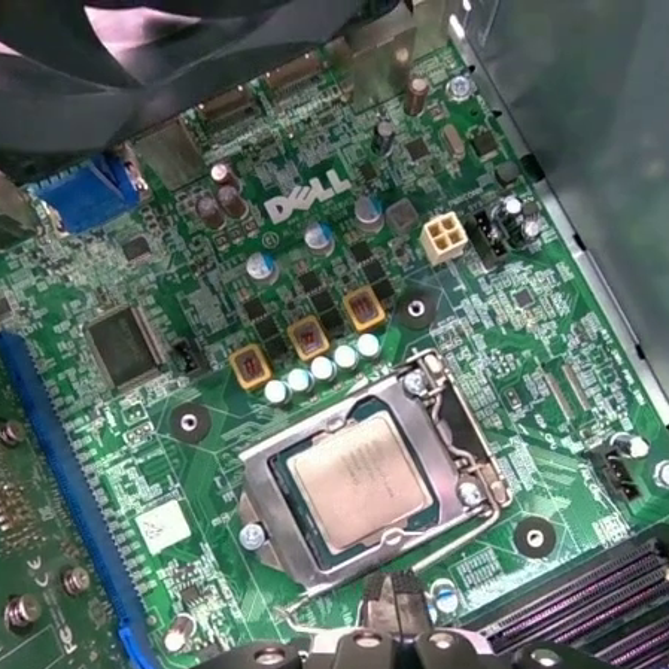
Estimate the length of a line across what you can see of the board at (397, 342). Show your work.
Physical size ≈ 16.0 cm
Opposite edges: (99, 502), (570, 251)
Size in pixels = √((570 − 99)² + (502 − 251)²) = 534 px
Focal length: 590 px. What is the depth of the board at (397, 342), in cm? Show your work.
Depth = focal length × physical size / size in pixels = 590 × 16.0 / 534 = 17.7 cm
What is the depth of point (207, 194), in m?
0.182
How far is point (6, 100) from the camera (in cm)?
11.0
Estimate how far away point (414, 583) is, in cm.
14.6
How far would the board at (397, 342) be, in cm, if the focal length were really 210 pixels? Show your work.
Depth = focal length × physical size / size in pixels = 210 × 16.0 / 534 = 6.3 cm
